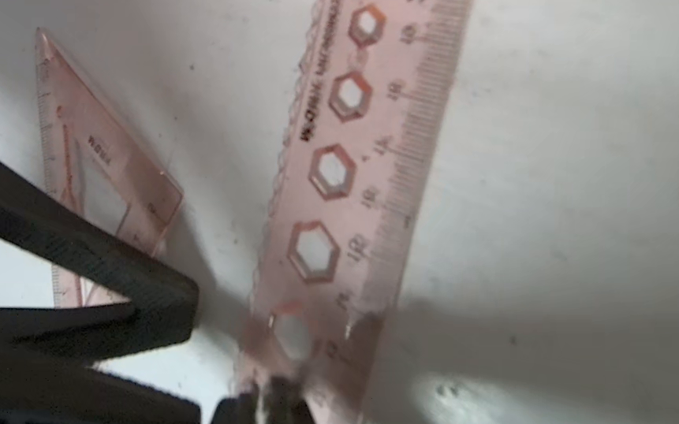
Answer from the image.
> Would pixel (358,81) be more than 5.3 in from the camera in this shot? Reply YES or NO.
NO
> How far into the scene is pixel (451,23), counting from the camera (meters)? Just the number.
0.096
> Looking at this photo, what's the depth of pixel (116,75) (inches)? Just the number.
5.5
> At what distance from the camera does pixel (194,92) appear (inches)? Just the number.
5.0
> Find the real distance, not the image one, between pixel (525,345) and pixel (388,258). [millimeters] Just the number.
26
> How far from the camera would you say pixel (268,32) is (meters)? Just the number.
0.114
